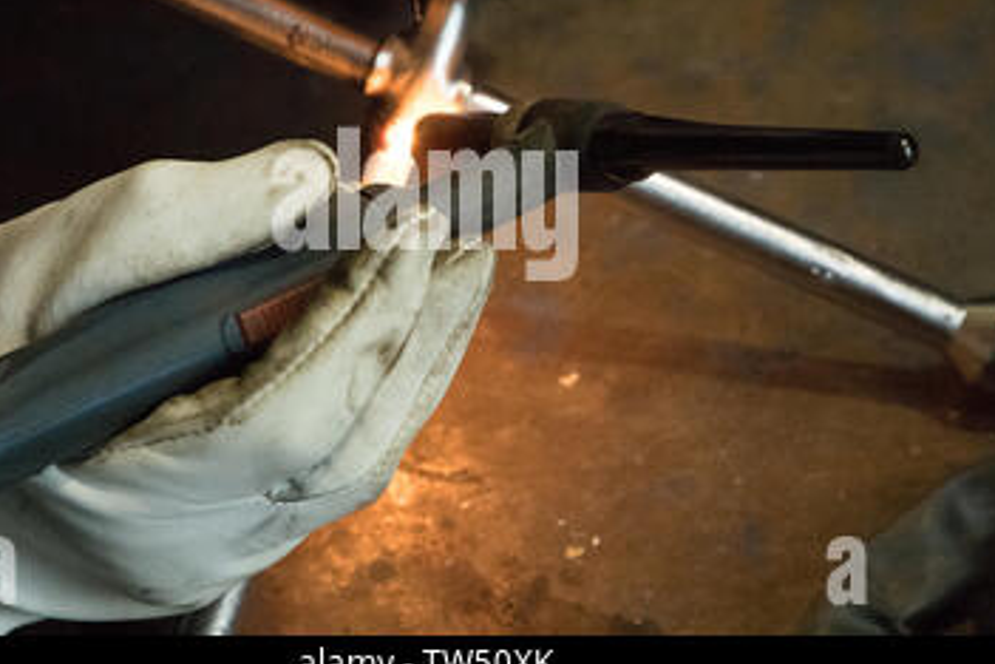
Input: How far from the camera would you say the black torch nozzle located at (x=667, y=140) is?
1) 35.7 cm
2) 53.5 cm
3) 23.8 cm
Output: 1
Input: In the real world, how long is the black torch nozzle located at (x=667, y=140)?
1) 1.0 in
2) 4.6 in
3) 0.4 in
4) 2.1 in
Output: 2
